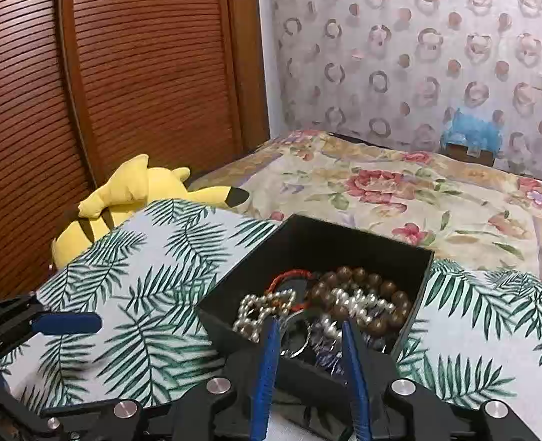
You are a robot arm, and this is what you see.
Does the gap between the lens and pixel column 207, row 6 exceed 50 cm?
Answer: yes
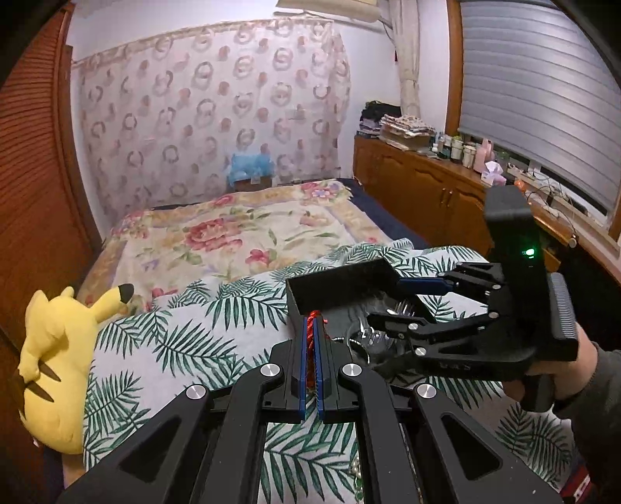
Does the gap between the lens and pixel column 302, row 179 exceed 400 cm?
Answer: no
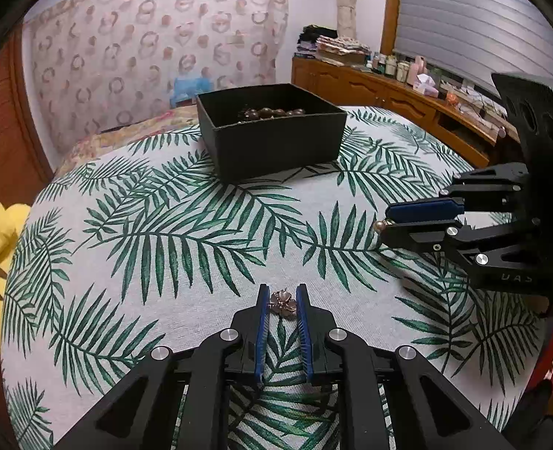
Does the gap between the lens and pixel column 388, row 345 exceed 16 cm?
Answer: no
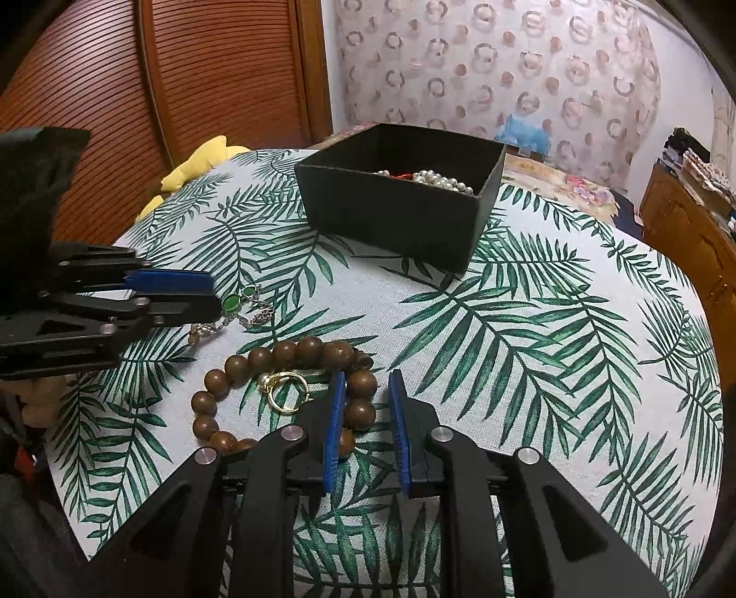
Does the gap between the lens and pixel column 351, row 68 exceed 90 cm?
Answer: yes
